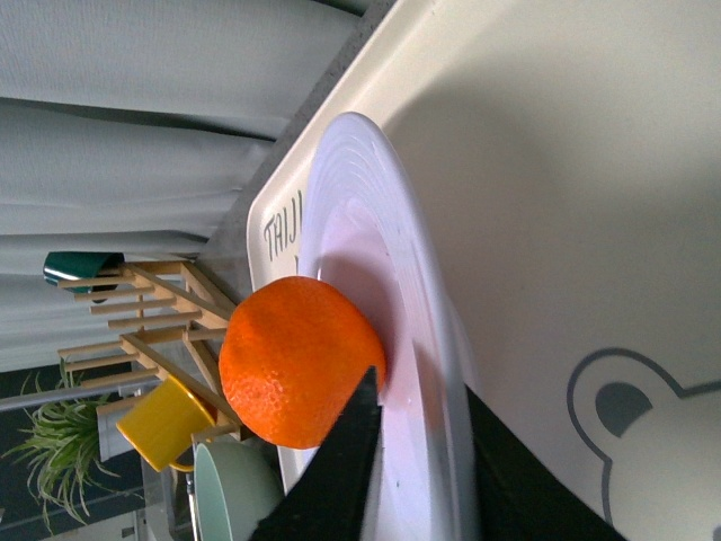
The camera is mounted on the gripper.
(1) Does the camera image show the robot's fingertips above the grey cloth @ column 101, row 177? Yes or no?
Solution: No.
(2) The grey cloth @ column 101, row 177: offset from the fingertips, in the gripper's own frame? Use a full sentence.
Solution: Measured from the fingertips in gripper coordinates, the grey cloth @ column 101, row 177 lies 198 mm left, 31 mm down and 241 mm forward.
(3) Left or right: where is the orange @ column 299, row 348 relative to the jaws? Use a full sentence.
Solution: Measured against the claw, the orange @ column 299, row 348 lies left.
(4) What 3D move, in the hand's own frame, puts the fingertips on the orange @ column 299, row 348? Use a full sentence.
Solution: The TCP reaches the orange @ column 299, row 348 after a tool-frame translation of 30 mm left, 31 mm down and 48 mm forward.
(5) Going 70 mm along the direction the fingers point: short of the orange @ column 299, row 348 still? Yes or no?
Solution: no
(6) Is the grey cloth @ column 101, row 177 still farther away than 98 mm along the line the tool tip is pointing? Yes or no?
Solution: yes
